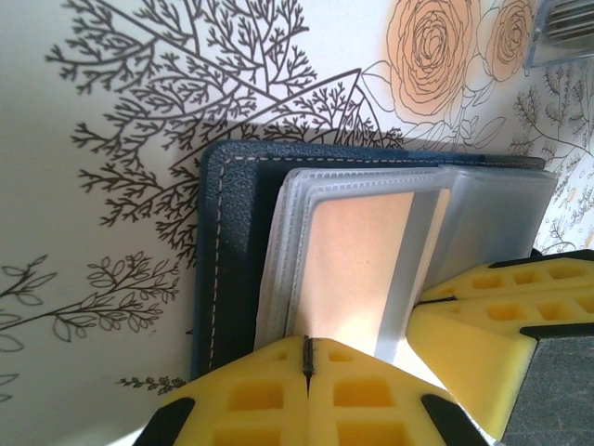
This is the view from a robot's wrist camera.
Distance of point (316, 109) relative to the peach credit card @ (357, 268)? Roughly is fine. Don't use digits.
Four centimetres

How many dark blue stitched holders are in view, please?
Just one.

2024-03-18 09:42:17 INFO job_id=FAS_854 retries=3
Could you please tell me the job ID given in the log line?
It is FAS_854.

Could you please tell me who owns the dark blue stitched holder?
Sorry, the photo can't show that.

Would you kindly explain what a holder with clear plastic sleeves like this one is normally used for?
It is normally used to store and protect cards or similar flat items.

